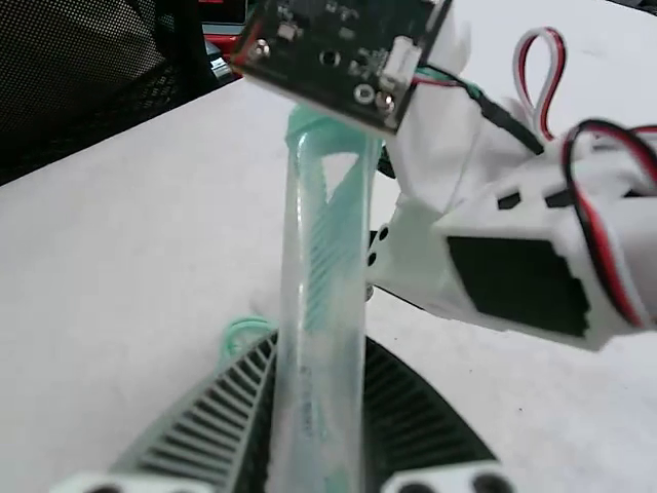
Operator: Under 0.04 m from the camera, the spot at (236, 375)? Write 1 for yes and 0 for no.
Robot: 0
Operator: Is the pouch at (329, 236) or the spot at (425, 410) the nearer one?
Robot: Should be the spot at (425, 410).
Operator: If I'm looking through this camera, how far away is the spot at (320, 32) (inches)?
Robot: I'd say 4.4 in.
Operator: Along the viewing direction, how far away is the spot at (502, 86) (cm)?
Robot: 40.3 cm.
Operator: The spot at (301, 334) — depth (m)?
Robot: Maybe 0.114 m.
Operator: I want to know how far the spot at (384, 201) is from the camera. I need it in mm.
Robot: It's 341 mm away.
